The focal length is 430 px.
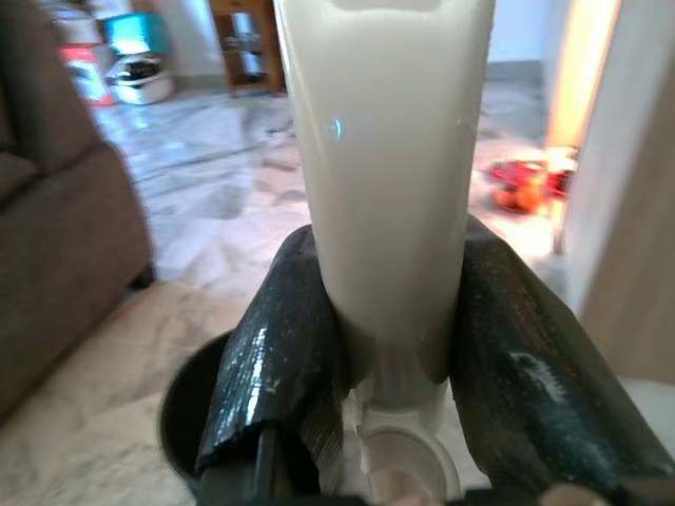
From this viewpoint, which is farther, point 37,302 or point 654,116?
point 37,302

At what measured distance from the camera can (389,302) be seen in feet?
0.199

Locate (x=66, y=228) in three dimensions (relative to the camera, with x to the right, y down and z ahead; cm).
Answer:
(-61.6, -4.5, 96.7)

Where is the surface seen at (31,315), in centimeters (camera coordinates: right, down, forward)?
(-66.2, 14.5, 91.8)

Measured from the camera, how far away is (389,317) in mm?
62

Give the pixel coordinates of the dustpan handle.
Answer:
[386, 190]

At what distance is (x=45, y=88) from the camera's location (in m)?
0.916

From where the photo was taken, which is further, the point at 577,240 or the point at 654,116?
the point at 577,240

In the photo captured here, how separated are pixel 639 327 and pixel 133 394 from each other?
1.112 meters

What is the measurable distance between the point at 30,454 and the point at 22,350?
23.1 cm

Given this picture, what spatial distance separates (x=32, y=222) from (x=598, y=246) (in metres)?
1.143

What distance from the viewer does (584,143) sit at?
1014mm

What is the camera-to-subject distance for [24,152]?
2.974 feet

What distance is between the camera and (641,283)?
2.577ft

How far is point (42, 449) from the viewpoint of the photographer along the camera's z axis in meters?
0.938

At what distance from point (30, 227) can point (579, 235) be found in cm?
118.4

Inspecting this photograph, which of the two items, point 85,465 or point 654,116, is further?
point 85,465

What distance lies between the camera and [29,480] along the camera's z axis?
2.920 feet
